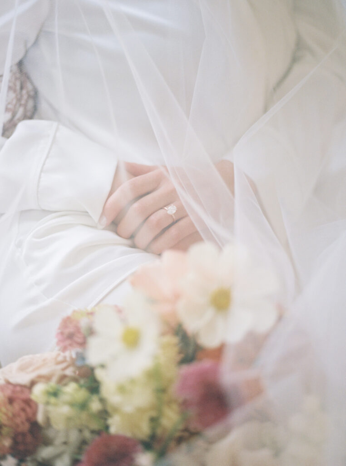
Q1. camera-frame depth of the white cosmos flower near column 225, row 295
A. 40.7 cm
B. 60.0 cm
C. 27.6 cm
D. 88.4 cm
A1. A. 40.7 cm

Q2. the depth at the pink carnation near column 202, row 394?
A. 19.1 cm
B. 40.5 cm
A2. B. 40.5 cm

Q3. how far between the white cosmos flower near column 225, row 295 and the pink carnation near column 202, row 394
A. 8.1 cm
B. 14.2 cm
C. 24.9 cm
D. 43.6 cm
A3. A. 8.1 cm

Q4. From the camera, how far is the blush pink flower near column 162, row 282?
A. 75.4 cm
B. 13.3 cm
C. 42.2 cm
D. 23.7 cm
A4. C. 42.2 cm

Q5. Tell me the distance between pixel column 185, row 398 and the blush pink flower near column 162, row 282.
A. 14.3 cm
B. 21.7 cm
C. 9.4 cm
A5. C. 9.4 cm

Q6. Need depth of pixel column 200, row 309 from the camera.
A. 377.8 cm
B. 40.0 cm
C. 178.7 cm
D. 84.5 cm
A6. B. 40.0 cm

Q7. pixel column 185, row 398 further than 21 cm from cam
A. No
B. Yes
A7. B. Yes

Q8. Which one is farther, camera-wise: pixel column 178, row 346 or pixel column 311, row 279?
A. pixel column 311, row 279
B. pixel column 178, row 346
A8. A. pixel column 311, row 279

